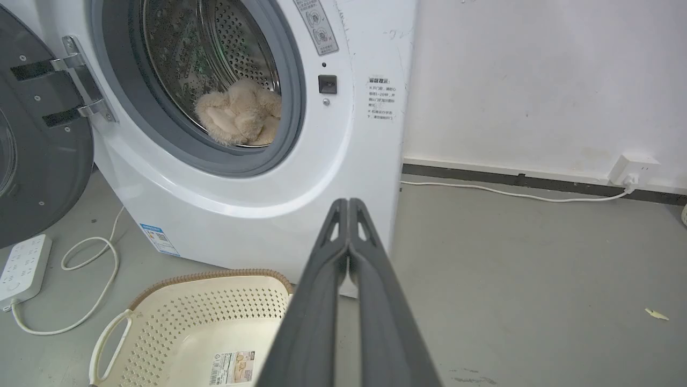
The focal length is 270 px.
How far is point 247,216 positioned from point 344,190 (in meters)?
0.22

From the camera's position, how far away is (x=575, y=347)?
0.51 metres

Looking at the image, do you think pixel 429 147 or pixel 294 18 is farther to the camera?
pixel 429 147

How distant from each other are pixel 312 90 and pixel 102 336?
1.617ft

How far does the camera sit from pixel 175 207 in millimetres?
545

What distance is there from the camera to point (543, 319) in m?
0.56

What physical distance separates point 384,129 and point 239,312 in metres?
0.49

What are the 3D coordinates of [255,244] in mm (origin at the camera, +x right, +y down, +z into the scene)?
(-178, 114, 548)

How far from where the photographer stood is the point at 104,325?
0.58m

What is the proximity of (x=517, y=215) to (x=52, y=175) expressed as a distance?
1102mm

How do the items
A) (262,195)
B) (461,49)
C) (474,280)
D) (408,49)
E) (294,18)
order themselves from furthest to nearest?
(461,49)
(474,280)
(262,195)
(294,18)
(408,49)

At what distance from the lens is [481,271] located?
2.155ft

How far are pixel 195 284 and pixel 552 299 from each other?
2.548 feet

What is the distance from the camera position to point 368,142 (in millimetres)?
333

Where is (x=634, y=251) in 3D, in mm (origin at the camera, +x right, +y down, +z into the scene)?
(793, 167, 667)

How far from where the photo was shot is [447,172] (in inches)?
36.80

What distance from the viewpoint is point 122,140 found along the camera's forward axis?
0.49 m

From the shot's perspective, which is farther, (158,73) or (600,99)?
(600,99)

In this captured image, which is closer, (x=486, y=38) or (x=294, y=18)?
(x=294, y=18)

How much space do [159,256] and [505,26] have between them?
1108 millimetres

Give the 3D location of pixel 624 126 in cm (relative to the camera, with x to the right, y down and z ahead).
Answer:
(80.4, -18.1, 70.4)

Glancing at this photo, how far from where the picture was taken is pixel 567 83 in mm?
680

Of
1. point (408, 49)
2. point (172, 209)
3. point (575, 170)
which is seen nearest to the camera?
point (408, 49)
